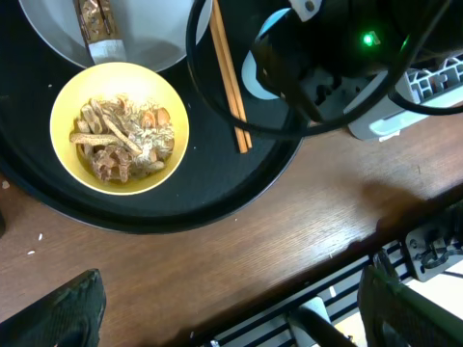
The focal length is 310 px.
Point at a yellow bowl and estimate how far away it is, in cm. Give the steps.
Location: (112, 78)
Opposite edges: (50, 129), (188, 129)
Span in pixels = 188 - 50 = 138 px
Actual span ≈ 12.1 cm
Distance from the camera = focal length * actual span / span in pixels = 310 * 12.1 / 138 = 27.2 cm
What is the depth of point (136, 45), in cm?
33.1
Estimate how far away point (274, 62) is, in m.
0.190
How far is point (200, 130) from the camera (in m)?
0.350
